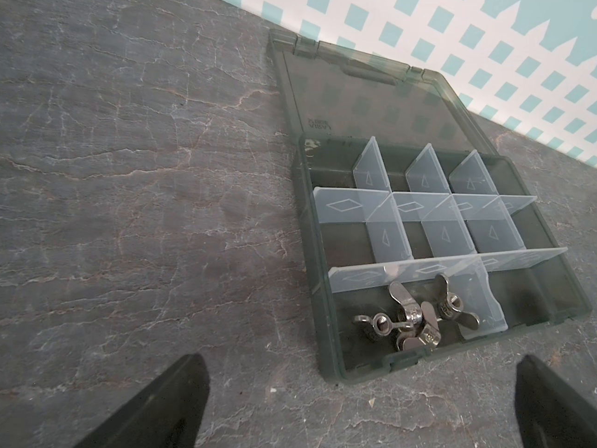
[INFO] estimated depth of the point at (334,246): 30cm
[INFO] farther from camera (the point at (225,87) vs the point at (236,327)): the point at (225,87)
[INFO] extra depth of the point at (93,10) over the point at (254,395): 12cm
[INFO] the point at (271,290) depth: 27cm
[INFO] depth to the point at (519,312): 32cm
